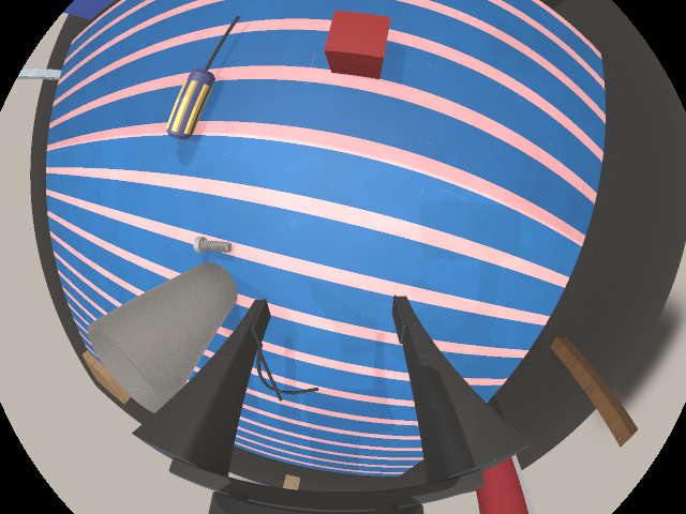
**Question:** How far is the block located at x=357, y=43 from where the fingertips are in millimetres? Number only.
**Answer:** 141

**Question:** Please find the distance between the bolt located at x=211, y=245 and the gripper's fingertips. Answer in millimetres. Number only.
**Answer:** 103

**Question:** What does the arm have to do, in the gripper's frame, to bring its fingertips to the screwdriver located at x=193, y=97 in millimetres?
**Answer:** 94 left, 123 up and 53 forward

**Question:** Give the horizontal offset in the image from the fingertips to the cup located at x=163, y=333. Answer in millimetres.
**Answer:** 84 left

